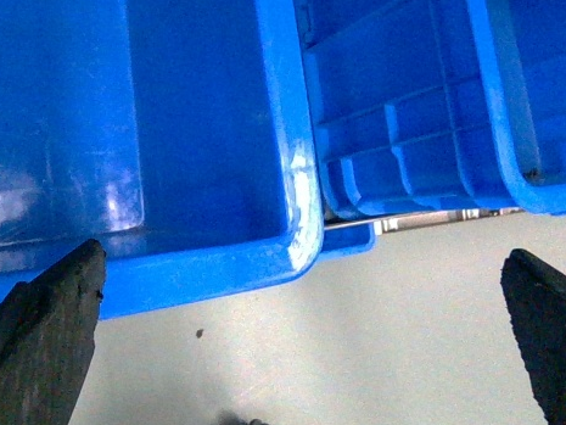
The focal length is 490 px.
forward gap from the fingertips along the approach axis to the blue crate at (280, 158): 77 mm
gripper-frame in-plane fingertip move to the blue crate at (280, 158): 1 mm right / 22 mm down
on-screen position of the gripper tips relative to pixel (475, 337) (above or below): above
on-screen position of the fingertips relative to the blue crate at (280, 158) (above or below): below
